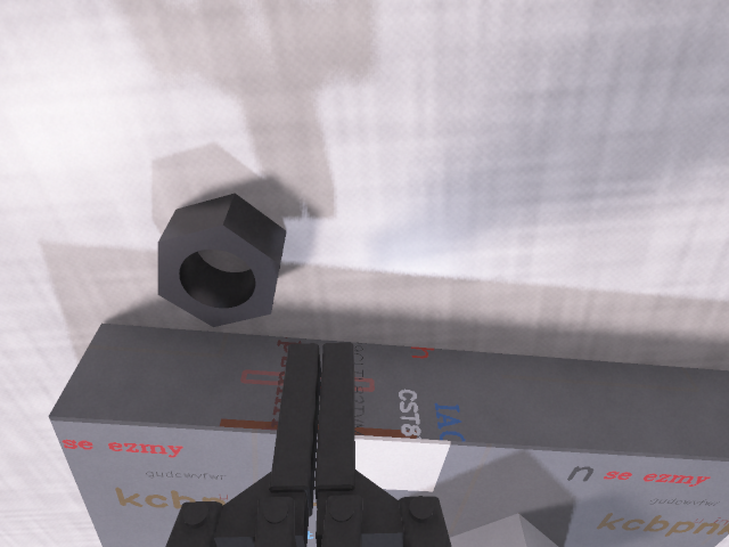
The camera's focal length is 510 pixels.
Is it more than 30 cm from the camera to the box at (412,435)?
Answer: no
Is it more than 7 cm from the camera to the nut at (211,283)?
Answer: yes
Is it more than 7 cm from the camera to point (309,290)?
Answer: yes
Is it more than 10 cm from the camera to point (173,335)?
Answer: yes
